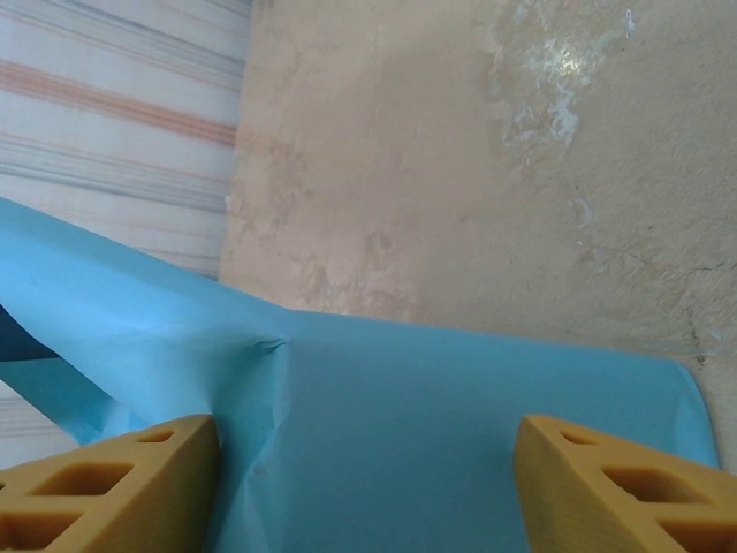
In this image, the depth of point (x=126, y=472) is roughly 0.072 meters.
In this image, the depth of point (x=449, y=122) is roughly 0.269 meters.
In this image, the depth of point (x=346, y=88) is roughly 0.385 meters.
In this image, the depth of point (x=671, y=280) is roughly 0.159 meters.
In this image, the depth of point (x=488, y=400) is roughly 0.103 meters.
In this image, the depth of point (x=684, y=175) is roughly 0.160 meters.
